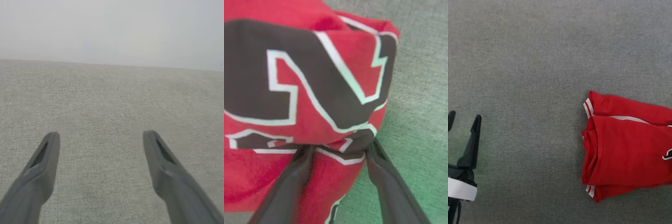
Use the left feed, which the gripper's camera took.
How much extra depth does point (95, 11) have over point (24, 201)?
41.0 cm.
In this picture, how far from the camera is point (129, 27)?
52.6 cm.
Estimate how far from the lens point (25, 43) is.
47.7 cm.
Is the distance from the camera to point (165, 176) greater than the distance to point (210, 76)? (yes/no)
No.
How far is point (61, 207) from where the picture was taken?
16.0 cm.
